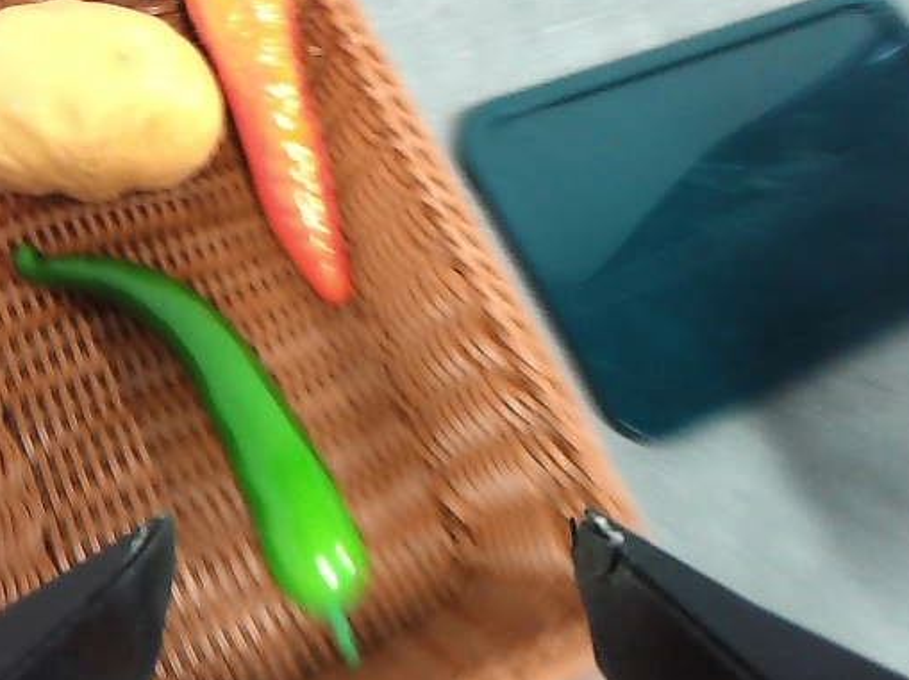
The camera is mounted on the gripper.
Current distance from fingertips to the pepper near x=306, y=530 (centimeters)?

11.5

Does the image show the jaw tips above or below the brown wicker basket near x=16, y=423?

below

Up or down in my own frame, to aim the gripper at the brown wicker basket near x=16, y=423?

down

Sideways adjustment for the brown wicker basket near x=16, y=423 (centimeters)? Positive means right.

-12.0

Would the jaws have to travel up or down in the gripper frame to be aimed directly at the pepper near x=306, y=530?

down

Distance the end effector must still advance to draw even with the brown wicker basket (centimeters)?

13.4

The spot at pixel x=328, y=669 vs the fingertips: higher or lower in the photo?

lower

